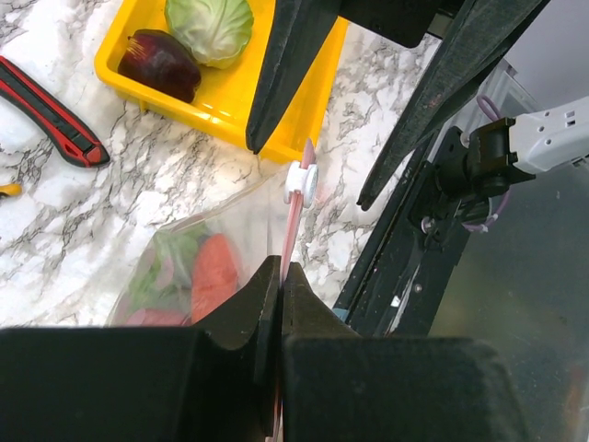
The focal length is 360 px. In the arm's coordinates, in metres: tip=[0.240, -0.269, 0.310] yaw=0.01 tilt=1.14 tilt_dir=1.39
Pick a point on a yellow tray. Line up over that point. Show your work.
Yellow tray: pixel (215, 105)
Going straight down, the gripper lands at: (197, 295)
Gap right in the picture ~ 0.007 m
Gap up in the picture ~ 0.237 m
Picture right, in the arm's axes = (cos(yaw), sin(yaw)) = (cos(0.01), sin(0.01)) = (1.000, 0.010)
Picture up, in the arm's axes = (-sin(yaw), cos(yaw)) = (-0.010, 1.000)
Move = gap right * picture right + gap up * picture up = 0.007 * (1.000, 0.010) + 0.237 * (-0.010, 1.000) = (0.005, 0.237) m
New position = tip + move = (0.240, -0.269) + (0.005, 0.237) = (0.245, -0.032) m
Length of the move = sqrt(0.005**2 + 0.237**2) = 0.237 m
Lined up before moving (within 0.02 m)? 0.237 >= 0.02, so no
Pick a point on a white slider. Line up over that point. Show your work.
White slider: pixel (301, 180)
Going straight down, the gripper lands at: (197, 295)
Gap right in the picture ~ -0.005 m (measured parallel to the ground, though from here the point appears right of the landing spot)
Gap up in the picture ~ 0.027 m
Picture right, in the arm's axes = (cos(yaw), sin(yaw)) = (cos(0.01), sin(0.01)) = (1.000, 0.010)
Picture up, in the arm's axes = (-sin(yaw), cos(yaw)) = (-0.010, 1.000)
Move = gap right * picture right + gap up * picture up = -0.005 * (1.000, 0.010) + 0.027 * (-0.010, 1.000) = (-0.005, 0.027) m
New position = tip + move = (0.240, -0.269) + (-0.005, 0.027) = (0.235, -0.242) m
Length of the move = sqrt((-0.005)**2 + 0.027**2) = 0.027 m
Lined up before moving (within 0.02 m)? 0.027 >= 0.02, so no
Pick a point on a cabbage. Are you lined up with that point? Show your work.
Cabbage: pixel (213, 28)
Going straight down, the gripper lands at: (197, 295)
Gap right in the picture ~ -0.010 m (measured parallel to the ground, though from here the point appears right of the landing spot)
Gap up in the picture ~ 0.284 m
Picture right, in the arm's axes = (cos(yaw), sin(yaw)) = (cos(0.01), sin(0.01)) = (1.000, 0.010)
Picture up, in the arm's axes = (-sin(yaw), cos(yaw)) = (-0.010, 1.000)
Move = gap right * picture right + gap up * picture up = -0.010 * (1.000, 0.010) + 0.284 * (-0.010, 1.000) = (-0.013, 0.284) m
New position = tip + move = (0.240, -0.269) + (-0.013, 0.284) = (0.227, 0.015) m
Length of the move = sqrt((-0.013)**2 + 0.284**2) = 0.284 m
Lined up (within 0.02 m)? 0.284 >= 0.02, so no
